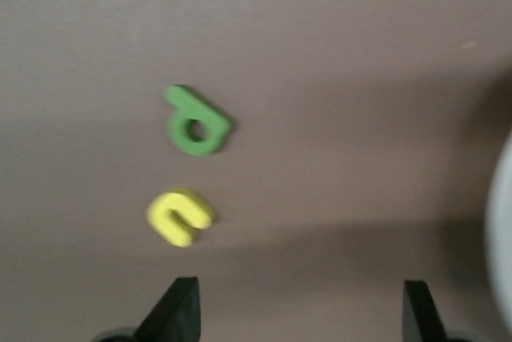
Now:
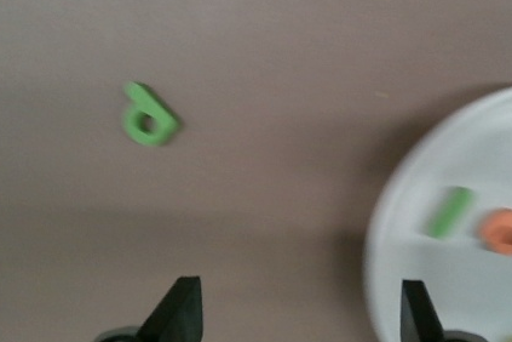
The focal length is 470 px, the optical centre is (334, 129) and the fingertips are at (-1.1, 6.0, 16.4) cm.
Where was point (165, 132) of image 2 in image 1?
[218, 136]
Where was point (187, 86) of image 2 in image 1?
[233, 78]
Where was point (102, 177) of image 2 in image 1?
[157, 201]
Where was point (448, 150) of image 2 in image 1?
out of view
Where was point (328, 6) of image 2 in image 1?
out of view
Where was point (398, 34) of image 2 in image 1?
out of view
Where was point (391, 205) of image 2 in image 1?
[506, 180]
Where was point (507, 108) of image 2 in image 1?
out of view
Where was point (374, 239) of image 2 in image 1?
[493, 224]
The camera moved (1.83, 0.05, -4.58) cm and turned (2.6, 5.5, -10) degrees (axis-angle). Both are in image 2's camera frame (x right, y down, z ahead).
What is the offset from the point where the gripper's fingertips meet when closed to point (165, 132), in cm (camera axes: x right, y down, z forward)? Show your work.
Match in image 1: (218, 136)
Lens distortion: small
Without the rotation = (218, 136) rotated by (-2.6, -5.5, 10) degrees = (168, 133)
Shift in x = 168 − 165 = 3 px, too small to triangulate
Depth ≈ 25.2 cm
Right of the camera = (x − centre x) × depth / focal length = (165 − 334) × 25.2 / 470 = -9.1 cm
Down from the camera = (y − centre y) × depth / focal length = (132 − 129) × 25.2 / 470 = 0.2 cm
Offset = (right, down, depth) − fingertips = (-9.1, 0.2, 25.2) − (-1.1, 6.0, 16.4) = (-8.0, -5.8, 8.8) cm
If I closed now, would that point be between the fingertips? no
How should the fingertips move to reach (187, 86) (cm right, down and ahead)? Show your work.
Match in image 1: (233, 78)
Lens distortion: small
Without the rotation = (233, 78) rotated by (-2.6, -5.5, 10) degrees = (194, 77)
Shift in y = 77 − 86 = -9 px, too small to triangulate
Depth ≈ 25.6 cm
Right of the camera = (x − centre x) × depth / focal length = (187 − 334) × 25.6 / 470 = -8.0 cm
Down from the camera = (y − centre y) × depth / focal length = (86 − 129) × 25.6 / 470 = -2.3 cm
Offset = (right, down, depth) − fingertips = (-8.0, -2.3, 25.6) − (-1.1, 6.0, 16.4) = (-6.9, -8.3, 9.2) cm
If I closed now, would that point be between the fingertips? no
